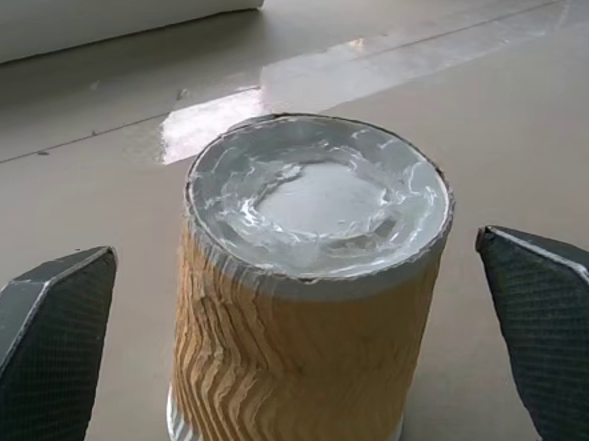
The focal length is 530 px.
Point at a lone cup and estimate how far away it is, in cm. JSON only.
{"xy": [304, 349], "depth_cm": 9.9}
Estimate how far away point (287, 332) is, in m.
0.098
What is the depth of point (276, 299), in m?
0.094
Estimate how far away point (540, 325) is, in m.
0.081
